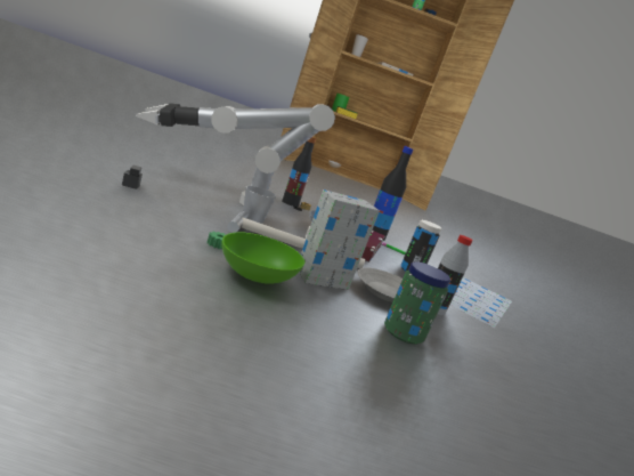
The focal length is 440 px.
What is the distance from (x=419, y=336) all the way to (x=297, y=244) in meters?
0.40

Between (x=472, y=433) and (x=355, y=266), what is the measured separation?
403 mm

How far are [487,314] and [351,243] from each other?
437mm

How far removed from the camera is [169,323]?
605 mm

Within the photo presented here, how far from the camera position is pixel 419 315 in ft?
2.50

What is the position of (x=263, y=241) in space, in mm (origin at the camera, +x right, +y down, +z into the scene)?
(-110, 7, 913)

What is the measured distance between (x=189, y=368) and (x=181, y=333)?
0.07 m

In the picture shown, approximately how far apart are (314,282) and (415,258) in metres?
0.38

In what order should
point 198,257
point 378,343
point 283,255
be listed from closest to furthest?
point 378,343 < point 198,257 < point 283,255

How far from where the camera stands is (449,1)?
244.5cm

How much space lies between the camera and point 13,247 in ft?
2.16

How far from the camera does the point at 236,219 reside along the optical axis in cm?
104.0

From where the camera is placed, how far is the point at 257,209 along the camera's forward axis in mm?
1137

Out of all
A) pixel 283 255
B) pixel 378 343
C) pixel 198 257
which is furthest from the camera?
pixel 283 255

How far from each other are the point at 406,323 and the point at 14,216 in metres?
0.69

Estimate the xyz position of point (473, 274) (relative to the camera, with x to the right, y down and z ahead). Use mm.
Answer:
(504, 118, 1401)

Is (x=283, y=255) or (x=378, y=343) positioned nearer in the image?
(x=378, y=343)

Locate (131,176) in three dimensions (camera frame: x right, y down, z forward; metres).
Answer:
(-0.451, -0.150, 1.079)

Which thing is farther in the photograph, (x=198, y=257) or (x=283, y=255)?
(x=283, y=255)

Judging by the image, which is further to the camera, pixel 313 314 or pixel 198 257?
pixel 198 257

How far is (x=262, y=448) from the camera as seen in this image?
0.45 metres

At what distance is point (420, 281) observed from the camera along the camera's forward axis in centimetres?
75.7

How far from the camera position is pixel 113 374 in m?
0.48
